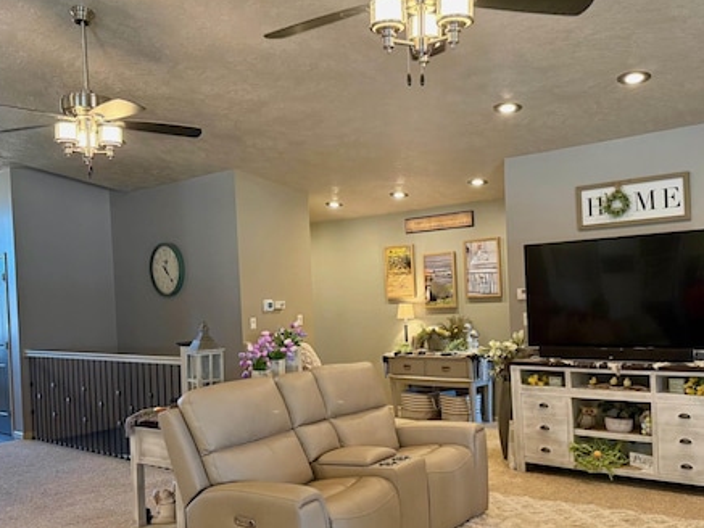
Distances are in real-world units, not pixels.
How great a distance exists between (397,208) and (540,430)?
3.78 metres

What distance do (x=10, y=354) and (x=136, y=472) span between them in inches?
164

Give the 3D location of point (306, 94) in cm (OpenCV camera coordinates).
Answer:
(-32, -119, 449)

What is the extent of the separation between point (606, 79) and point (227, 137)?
3.01 meters

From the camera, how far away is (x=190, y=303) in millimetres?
6625

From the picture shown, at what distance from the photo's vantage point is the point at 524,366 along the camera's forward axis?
475cm

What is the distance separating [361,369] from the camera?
404 cm

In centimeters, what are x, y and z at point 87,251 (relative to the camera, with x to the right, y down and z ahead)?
(-312, -14, 734)

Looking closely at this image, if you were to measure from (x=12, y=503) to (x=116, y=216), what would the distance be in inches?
153

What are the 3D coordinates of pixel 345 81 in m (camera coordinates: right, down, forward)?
(-0.05, -1.21, 4.26)

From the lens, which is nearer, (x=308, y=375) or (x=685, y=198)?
(x=308, y=375)

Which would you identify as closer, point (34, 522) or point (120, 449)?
point (34, 522)

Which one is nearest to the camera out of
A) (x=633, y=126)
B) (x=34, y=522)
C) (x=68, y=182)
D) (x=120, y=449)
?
(x=34, y=522)

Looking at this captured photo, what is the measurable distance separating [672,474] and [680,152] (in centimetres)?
229

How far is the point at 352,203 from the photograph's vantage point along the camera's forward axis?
7.52m

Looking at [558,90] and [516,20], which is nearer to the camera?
[516,20]

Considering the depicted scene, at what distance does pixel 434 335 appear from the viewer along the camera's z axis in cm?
749

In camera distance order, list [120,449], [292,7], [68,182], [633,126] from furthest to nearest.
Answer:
[68,182]
[120,449]
[633,126]
[292,7]

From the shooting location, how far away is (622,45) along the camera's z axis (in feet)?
11.9

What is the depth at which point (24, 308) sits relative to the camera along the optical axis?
6.74 m

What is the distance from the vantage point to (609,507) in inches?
154

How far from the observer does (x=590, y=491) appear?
4.25m

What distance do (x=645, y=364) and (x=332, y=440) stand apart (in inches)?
87.6
